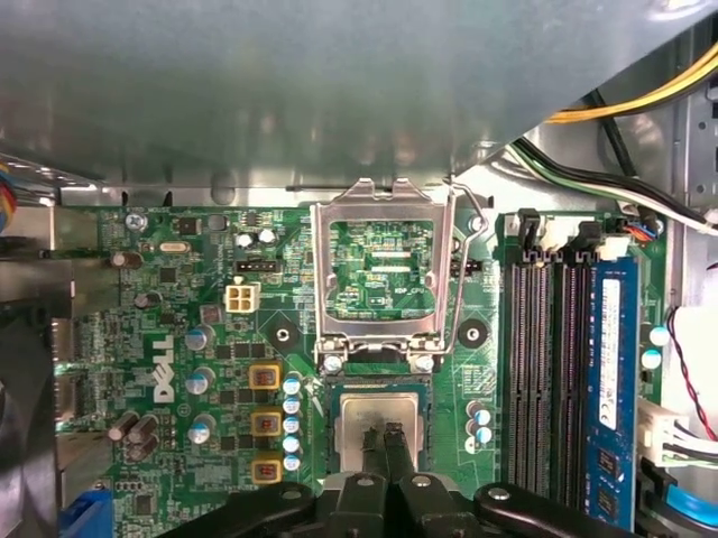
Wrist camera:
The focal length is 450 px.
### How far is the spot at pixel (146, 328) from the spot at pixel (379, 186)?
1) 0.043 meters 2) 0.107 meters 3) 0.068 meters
2

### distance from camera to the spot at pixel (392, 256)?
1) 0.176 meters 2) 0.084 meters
1

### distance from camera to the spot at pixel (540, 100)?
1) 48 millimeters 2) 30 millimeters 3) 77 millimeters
3

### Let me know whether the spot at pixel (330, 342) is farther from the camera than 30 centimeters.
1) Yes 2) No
2

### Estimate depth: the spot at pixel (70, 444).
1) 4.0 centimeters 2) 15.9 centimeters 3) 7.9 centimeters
2

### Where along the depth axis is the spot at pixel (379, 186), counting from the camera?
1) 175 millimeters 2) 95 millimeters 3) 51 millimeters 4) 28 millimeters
1

